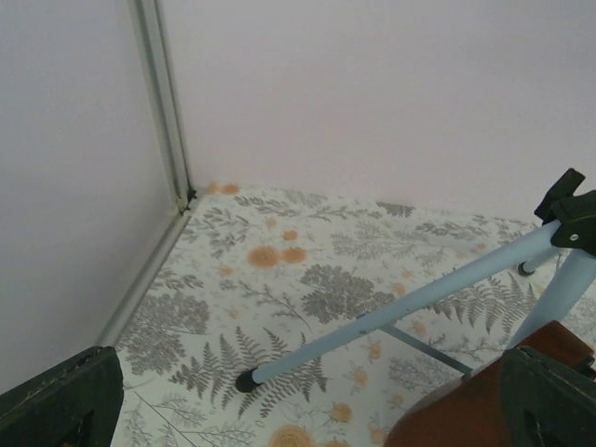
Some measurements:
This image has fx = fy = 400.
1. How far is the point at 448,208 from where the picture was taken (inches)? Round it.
approx. 24 inches
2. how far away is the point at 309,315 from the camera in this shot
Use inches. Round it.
approx. 18 inches
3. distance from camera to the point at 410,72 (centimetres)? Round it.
approx. 49 centimetres
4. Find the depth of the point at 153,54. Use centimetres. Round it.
approx. 51 centimetres
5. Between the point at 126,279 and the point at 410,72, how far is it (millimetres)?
approx. 445 millimetres
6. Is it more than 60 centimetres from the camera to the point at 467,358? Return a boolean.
false
